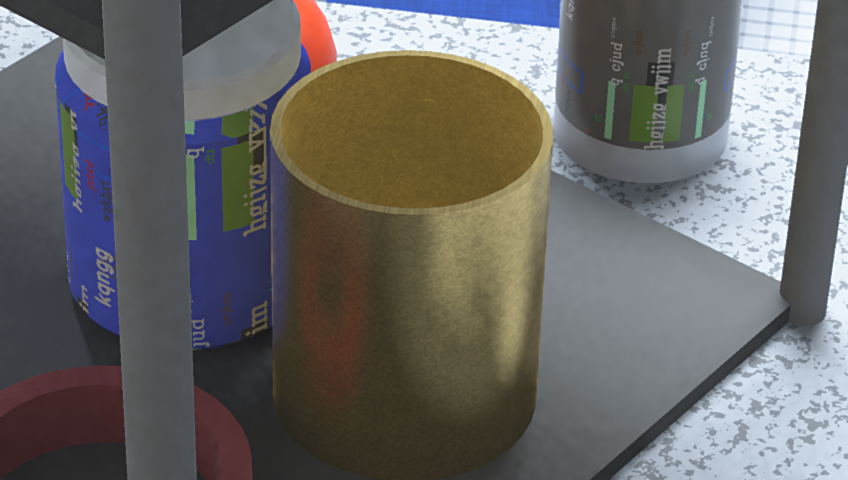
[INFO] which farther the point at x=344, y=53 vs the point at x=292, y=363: the point at x=344, y=53
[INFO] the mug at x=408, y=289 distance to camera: 83.4 cm
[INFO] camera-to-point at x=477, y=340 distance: 85.3 cm
